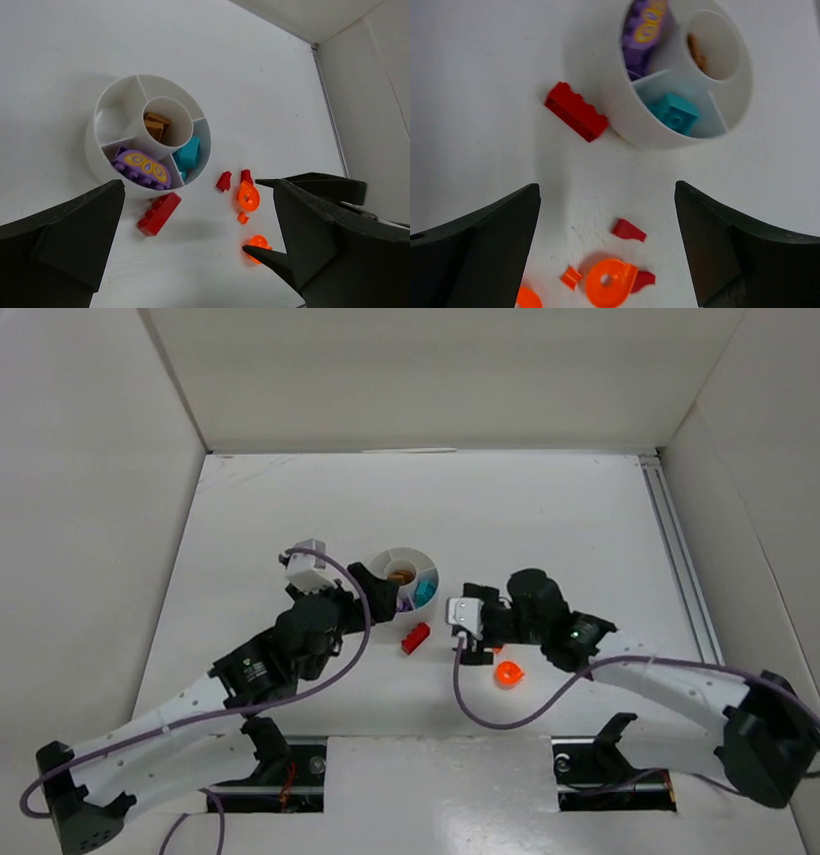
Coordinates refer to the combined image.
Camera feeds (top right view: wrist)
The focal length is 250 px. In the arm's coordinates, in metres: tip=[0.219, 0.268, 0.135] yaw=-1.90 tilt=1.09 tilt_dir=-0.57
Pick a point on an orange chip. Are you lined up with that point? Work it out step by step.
Orange chip: at (570, 276)
Spot straight below the gripper: (563, 192)
Error right in the picture ≈ 0.008 m
Error up in the picture ≈ -0.081 m
Picture right, in the arm's axes = (cos(yaw), sin(yaw)) = (cos(-1.90), sin(-1.90)) = (-0.323, -0.946)
Picture up, in the arm's axes = (-sin(yaw), cos(yaw)) = (0.946, -0.323)
Move = error right × picture right + error up × picture up = 0.008 × (-0.323, -0.946) + (-0.081) × (0.946, -0.323) = (-0.079, 0.019) m
Goal = tip + move = (0.219, 0.268) + (-0.079, 0.019) = (0.140, 0.287) m
Length of the move = √((-0.079)² + 0.019²) = 0.081 m
Lined up (within 0.02 m)? 0.081 ≥ 0.02, so no
